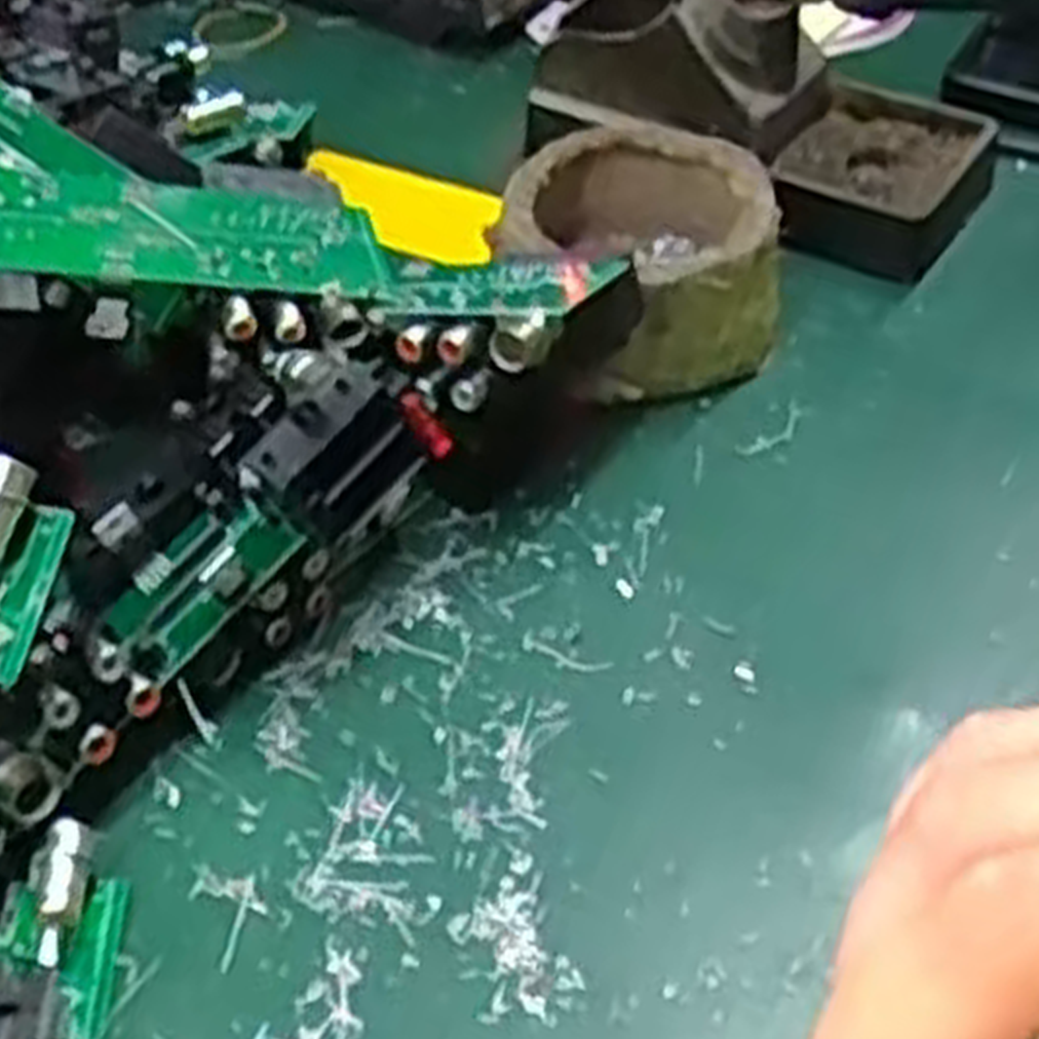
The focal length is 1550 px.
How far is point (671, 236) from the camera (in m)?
0.462
